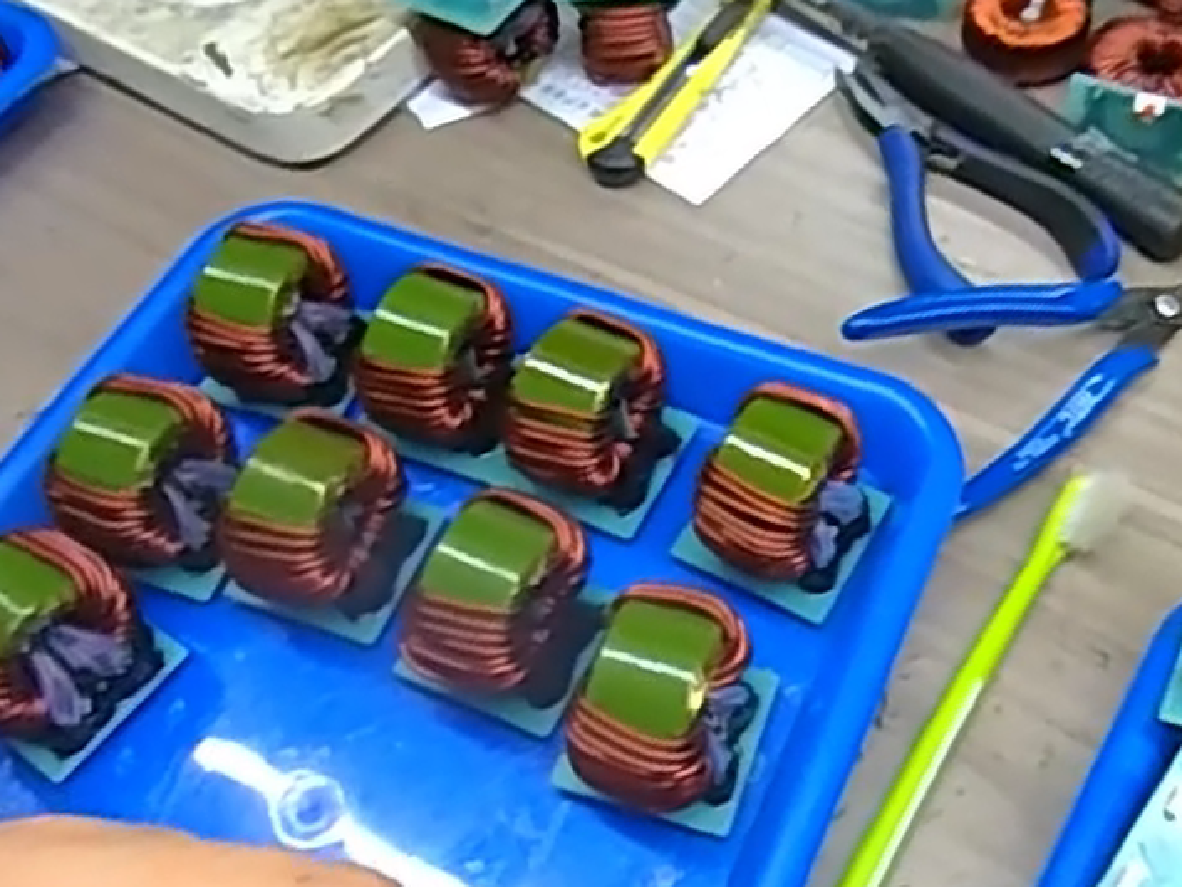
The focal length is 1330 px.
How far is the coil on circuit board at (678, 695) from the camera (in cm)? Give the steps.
Endpoints: (699, 588), (629, 810)
Physical span ≈ 5.6 cm
Apparent span = √((699 − 629)² + (810 − 588)²) = 233 px
Depth = focal length × physical span ÷ apparent span = 1330 × 5.6 ÷ 233 = 32.0 cm
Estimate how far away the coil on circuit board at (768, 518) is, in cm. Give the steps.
Endpoints: (835, 400), (744, 591)
Physical span ≈ 5.6 cm
Apparent span = √((835 − 744)² + (591 − 400)²) = 212 px
Depth = focal length × physical span ÷ apparent span = 1330 × 5.6 ÷ 212 = 35.1 cm
